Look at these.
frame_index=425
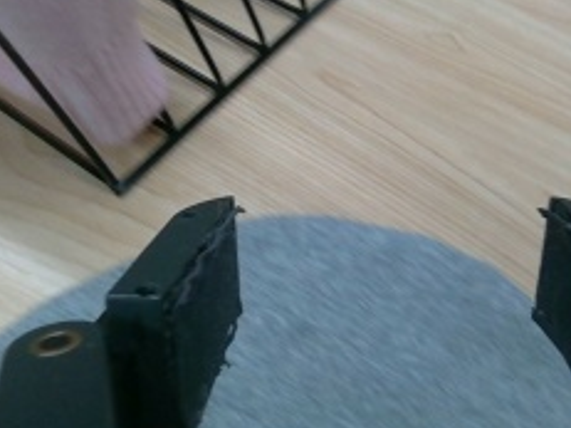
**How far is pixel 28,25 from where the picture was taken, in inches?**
Close to 6.5 in.

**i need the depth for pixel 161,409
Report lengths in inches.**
2.9 in.

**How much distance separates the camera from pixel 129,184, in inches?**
8.6 in, roughly.

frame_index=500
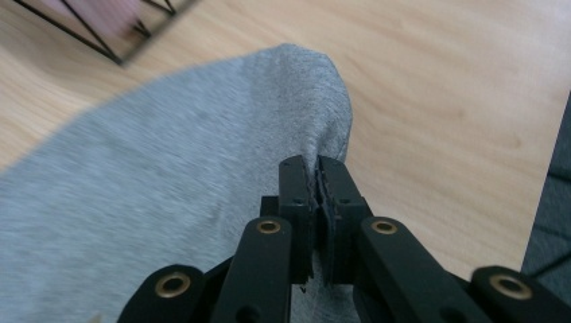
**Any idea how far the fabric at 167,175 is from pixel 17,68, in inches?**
Approximately 6.3 in.

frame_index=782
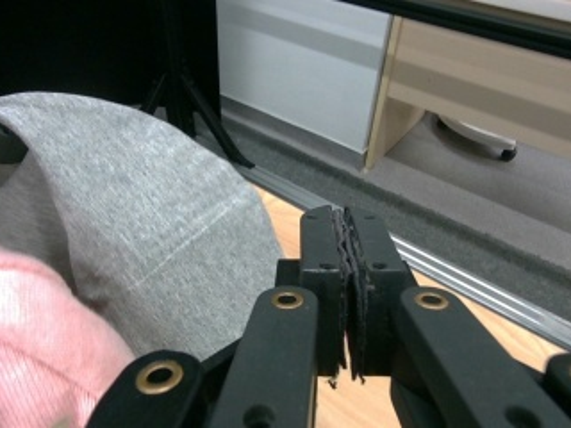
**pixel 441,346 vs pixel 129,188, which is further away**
Pixel 129,188 sits farther back.

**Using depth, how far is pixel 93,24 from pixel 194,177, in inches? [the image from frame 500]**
Around 5.0 in.

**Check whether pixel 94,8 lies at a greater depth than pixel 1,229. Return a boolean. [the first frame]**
false

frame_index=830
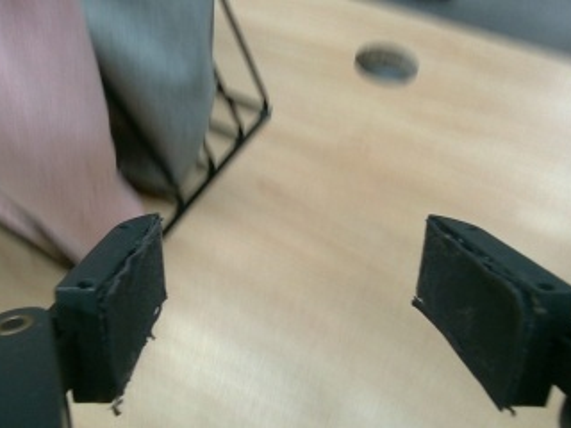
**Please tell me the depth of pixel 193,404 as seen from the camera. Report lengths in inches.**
Depth: 6.3 in.

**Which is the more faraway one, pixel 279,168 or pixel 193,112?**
The more distant is pixel 279,168.

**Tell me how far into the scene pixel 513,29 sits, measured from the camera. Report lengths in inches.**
Pixel 513,29 sits about 57.0 in away.

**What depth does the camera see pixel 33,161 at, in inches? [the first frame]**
About 9.0 in.

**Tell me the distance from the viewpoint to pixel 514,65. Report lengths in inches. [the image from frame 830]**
Its depth is about 12.7 in.

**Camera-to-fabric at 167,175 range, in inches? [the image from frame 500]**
Estimated at 7.4 in.

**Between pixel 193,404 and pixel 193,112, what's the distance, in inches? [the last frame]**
Approximately 5.2 in.

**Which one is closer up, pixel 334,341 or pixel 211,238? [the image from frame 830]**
That's pixel 334,341.

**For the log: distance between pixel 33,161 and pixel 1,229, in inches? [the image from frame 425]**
About 1.2 in.

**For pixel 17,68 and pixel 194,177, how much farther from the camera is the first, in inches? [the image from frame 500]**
Around 1.4 in deeper.

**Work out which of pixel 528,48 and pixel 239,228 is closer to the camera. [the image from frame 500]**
Pixel 239,228 is closer to the camera.

